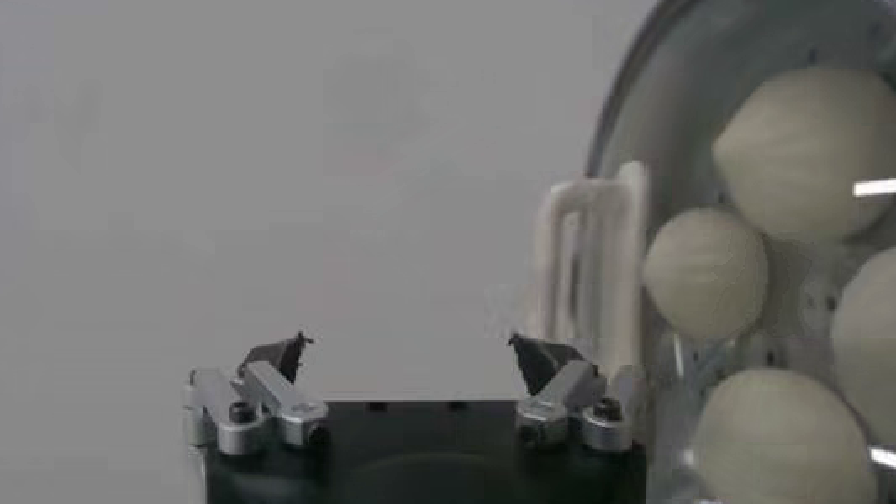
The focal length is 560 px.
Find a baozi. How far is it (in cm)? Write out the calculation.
Location: (706, 264)
Edges: (705, 209), (705, 338)
Span in pixels = 338 - 209 = 129 px
Real span ≈ 7.3 cm
Distance = focal length · real span / span in pixels = 560 · 7.3 / 129 = 31.7 cm
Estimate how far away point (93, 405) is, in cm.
56.5
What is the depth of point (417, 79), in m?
0.614
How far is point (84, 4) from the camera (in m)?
0.590
